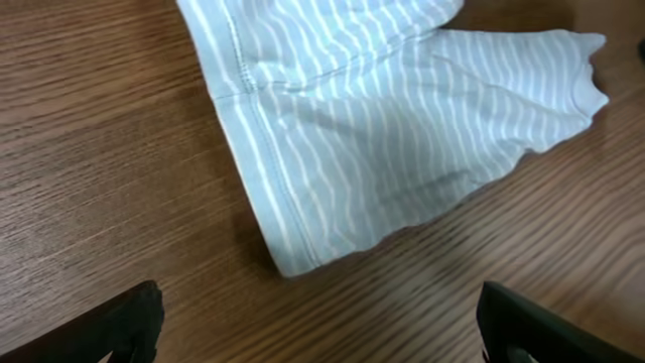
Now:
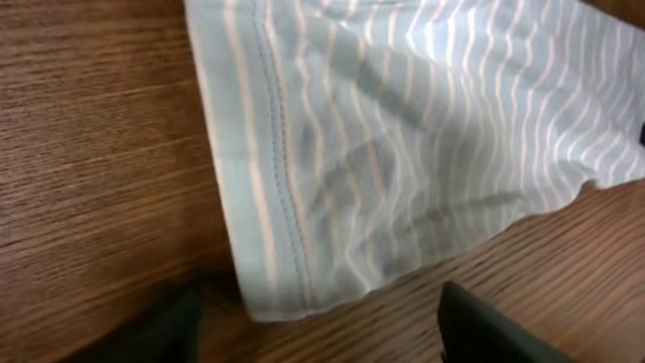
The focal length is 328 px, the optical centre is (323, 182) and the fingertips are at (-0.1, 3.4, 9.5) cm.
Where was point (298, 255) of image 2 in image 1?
[301, 230]
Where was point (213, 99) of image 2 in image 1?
[236, 150]
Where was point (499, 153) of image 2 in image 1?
[436, 146]
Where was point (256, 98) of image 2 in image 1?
[259, 145]
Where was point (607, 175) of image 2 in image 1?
[541, 142]
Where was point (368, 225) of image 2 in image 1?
[345, 207]
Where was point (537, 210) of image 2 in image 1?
[483, 179]
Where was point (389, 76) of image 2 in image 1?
[335, 114]
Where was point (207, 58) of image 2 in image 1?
[229, 130]
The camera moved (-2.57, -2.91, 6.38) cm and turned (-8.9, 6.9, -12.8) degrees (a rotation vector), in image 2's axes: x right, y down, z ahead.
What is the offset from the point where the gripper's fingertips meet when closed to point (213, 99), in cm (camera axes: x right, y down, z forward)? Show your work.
Same point in image 1: (236, 150)
Lens distortion: small
Corrected for the turn = (236, 150) rotated by (8.9, -6.9, 12.8) degrees = (205, 71)
Parallax in y = 71 - 99 = -28 px
Pixels from centre = 71 - 182 = -111 px
Depth = (focal length · move down - pixels from centre · move ahead) / parallax = (328 · (-2.91) - (-111) · 6.38) / (-28) = (-954.48 - (-708.18)) / (-28) = -246.3 / (-28) = 8.8 cm
Right of the camera = (x - centre x) · depth / focal length = (213 - 323) · 8.8 / 328 = -3.0 cm
Down from the camera = (y - centre y) · depth / focal length = (99 - 182) · 8.8 / 328 = -2.2 cm
Offset = (right, down, depth) - fingertips = (-3.0, -2.2, 8.8) - (-0.1, 3.4, 9.5) = (-2.9, -5.6, -0.7) cm
Between the fingers? no
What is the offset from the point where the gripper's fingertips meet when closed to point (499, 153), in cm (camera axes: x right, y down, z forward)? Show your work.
Same point in image 1: (436, 146)
Lens distortion: small
Corrected for the turn = (436, 146) rotated by (8.9, -6.9, 12.8) degrees = (406, 117)
Parallax in x = 406 - 499 = -93 px
Pixels from centre = 406 - 323 = 83 px
Depth = (focal length · move right - pixels from centre · move ahead) / parallax = (328 · (-2.57) - 83 · 6.38) / (-93) = (-842.96 - 529.54) / (-93) = -1372.5 / (-93) = 14.8 cm
Right of the camera = (x - centre x) · depth / focal length = (499 - 323) · 14.8 / 328 = 7.9 cm
Down from the camera = (y - centre y) · depth / focal length = (153 - 182) · 14.8 / 328 = -1.3 cm
Offset = (right, down, depth) - fingertips = (7.9, -1.3, 14.8) - (-0.1, 3.4, 9.5) = (8.0, -4.7, 5.3) cm
Between the fingers? no
